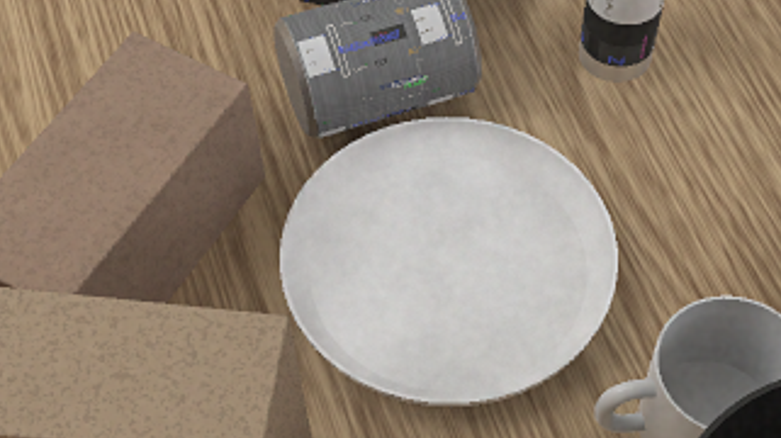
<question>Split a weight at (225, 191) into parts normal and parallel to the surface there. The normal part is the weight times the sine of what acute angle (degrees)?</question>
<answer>0</answer>
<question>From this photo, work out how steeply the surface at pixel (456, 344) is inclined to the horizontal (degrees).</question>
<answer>0</answer>
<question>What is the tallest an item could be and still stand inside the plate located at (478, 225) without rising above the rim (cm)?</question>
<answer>1.7</answer>
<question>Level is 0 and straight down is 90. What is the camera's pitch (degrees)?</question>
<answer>56</answer>
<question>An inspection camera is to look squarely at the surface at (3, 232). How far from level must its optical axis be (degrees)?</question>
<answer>90</answer>
